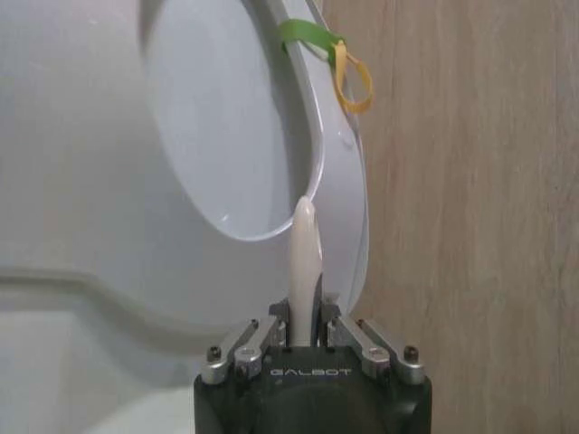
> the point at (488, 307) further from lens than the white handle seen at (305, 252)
Yes.
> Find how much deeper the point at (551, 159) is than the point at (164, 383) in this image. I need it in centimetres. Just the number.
24.5
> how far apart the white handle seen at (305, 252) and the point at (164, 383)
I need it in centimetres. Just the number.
15.4
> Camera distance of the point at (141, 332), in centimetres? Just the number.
22.9
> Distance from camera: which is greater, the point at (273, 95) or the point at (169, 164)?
point at (273, 95)
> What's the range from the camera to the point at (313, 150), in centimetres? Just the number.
34.6
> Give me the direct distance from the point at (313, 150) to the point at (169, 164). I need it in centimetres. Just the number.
17.9
